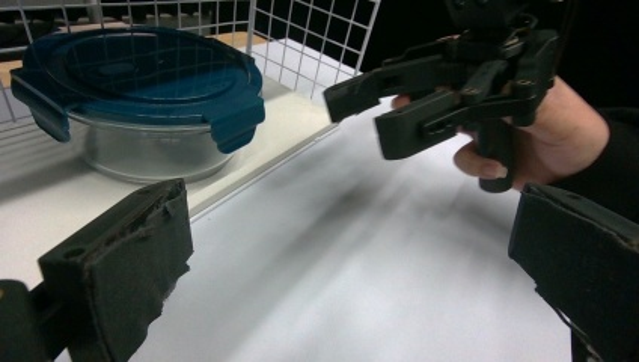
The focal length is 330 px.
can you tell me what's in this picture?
a clear round container with a blue lid sits on a white surface by a wire rack, while someone's hand holds a black gripper nearby.
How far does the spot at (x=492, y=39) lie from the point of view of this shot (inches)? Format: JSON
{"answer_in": 7.8}
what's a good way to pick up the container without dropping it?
grip it firmly around the sides
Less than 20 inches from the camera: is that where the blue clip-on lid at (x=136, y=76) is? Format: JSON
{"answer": true}
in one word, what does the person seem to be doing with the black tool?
gripping
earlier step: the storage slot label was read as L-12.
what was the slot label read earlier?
it was L-12
